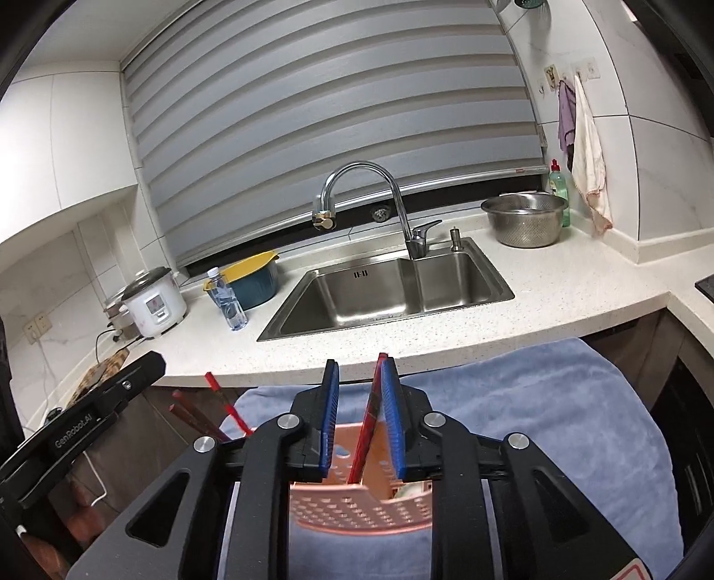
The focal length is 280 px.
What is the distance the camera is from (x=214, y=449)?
0.220ft

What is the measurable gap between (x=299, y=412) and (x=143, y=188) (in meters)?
1.487

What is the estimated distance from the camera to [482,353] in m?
0.413

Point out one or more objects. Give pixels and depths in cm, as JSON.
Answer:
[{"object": "blue towel", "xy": [558, 402], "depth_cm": 29.2}]

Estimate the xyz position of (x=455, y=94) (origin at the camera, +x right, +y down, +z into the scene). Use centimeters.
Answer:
(32.8, -69.5, 70.5)

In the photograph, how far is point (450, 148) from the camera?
0.803 meters

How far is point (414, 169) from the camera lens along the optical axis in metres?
0.860

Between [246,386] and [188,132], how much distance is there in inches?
42.12

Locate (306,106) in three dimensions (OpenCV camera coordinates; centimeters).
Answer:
(-18.3, -68.0, 79.0)

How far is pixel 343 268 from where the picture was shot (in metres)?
0.936

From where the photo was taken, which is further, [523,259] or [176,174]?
[176,174]

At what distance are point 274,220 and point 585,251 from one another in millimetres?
1057

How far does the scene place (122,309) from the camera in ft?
2.670

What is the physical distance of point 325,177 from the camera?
91.1cm

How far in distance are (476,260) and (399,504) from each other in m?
0.652

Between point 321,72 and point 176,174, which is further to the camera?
point 176,174

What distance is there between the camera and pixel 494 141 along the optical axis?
0.759 m

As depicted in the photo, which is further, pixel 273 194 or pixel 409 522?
pixel 273 194
